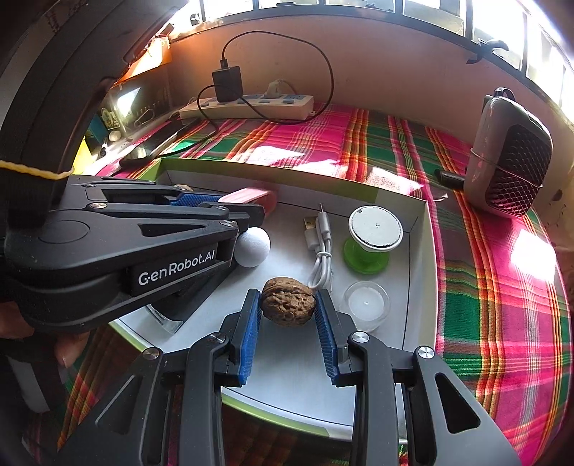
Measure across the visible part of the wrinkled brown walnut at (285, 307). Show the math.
Physical size ≈ 2.5 cm
Opposite edges: (281, 326), (293, 278)
Apparent size = √((293 − 281)² + (326 − 278)²) = 49 px
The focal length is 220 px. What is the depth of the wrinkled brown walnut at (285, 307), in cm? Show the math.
Depth = focal length × physical size ÷ apparent size = 220 × 2.5 ÷ 49 = 11.2 cm
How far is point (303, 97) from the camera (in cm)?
32.2
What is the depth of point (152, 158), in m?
0.26
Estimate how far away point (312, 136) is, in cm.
26.4
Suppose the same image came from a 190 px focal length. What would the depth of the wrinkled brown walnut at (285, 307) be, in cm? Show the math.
Depth = focal length × physical size ÷ apparent size = 190 × 2.5 ÷ 49 = 9.7 cm
